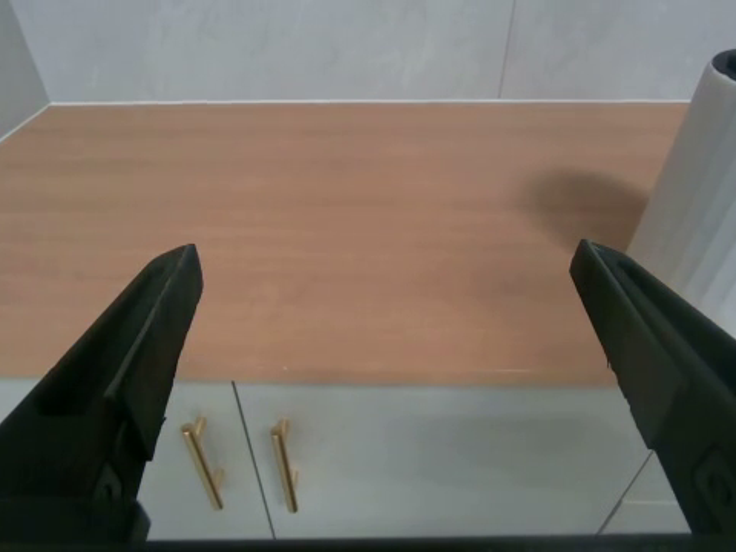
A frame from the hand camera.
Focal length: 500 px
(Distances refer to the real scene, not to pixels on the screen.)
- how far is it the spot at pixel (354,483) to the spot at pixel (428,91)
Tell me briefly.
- Around 0.645 meters, point to point.
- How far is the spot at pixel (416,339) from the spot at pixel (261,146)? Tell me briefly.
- Best guess: 0.434 meters.
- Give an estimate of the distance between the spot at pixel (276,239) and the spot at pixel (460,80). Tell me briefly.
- Close to 0.501 meters.
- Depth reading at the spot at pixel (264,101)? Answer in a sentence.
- The depth is 0.862 meters.
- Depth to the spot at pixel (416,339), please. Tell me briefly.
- Close to 0.418 meters.
